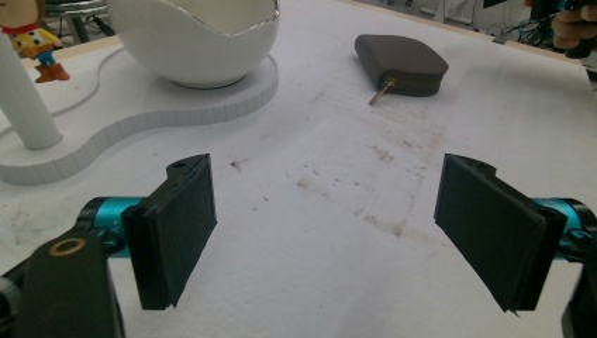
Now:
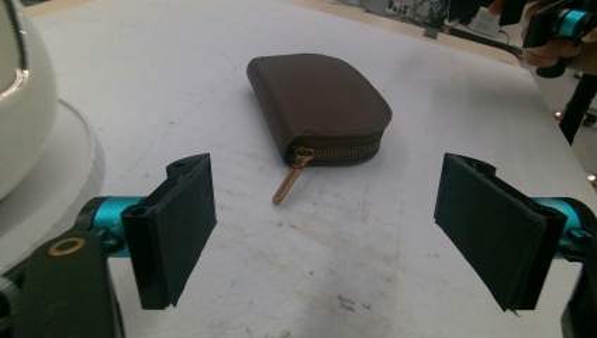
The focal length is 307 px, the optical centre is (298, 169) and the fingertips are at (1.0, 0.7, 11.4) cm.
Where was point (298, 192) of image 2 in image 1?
[384, 102]
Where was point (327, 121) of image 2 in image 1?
[405, 65]
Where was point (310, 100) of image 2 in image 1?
[395, 55]
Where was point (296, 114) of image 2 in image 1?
[386, 60]
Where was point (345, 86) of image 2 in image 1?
[419, 52]
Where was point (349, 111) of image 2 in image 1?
[420, 63]
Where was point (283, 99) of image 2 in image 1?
[378, 52]
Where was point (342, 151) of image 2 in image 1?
[414, 83]
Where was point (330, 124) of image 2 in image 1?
[407, 66]
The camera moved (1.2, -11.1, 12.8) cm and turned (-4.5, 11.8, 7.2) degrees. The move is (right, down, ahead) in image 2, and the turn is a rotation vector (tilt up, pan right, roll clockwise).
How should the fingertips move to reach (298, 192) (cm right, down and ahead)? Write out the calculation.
Same point in image 1: (384, 102)
Lens distortion: small
Without the rotation = (384, 102) rotated by (4.5, -11.8, -7.2) degrees = (310, 73)
Disparity in y = 73 - 192 = -119 px
Pixels from centre = 73 - 169 = -96 px
Depth = (focal length · move down - pixels from centre · move ahead) / disparity = (307 · (-11.1) - (-96) · 12.8) / (-119) = (-3407.7 - (-1228.8)) / (-119) = -2178.9 / (-119) = 18.3 cm
Right of the camera = (x - centre x) · depth / focal length = (298 - 298) · 18.3 / 307 = 0.0 cm
Down from the camera = (y - centre y) · depth / focal length = (192 - 169) · 18.3 / 307 = 1.4 cm
Offset = (right, down, depth) - fingertips = (0.0, 1.4, 18.3) - (1.0, 0.7, 11.4) = (-1.0, 0.7, 6.9) cm
Is that point where the fingertips would close? no
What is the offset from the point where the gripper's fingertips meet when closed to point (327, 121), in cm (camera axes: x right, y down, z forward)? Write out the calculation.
Same point in image 1: (405, 65)
Lens distortion: small
Without the rotation = (405, 65) rotated by (4.5, -11.8, -7.2) degrees = (325, 34)
Disparity in y = 34 - 121 = -87 px
Pixels from centre = 34 - 169 = -135 px
Depth = (focal length · move down - pixels from centre · move ahead) / disparity = (307 · (-11.1) - (-135) · 12.8) / (-87) = (-3407.7 - (-1728)) / (-87) = -1679.7 / (-87) = 19.3 cm
Right of the camera = (x - centre x) · depth / focal length = (327 - 298) · 19.3 / 307 = 1.8 cm
Down from the camera = (y - centre y) · depth / focal length = (121 - 169) · 19.3 / 307 = -3.0 cm
Offset = (right, down, depth) - fingertips = (1.8, -3.0, 19.3) - (1.0, 0.7, 11.4) = (0.8, -3.7, 7.9) cm
Is that point where the fingertips would close? no
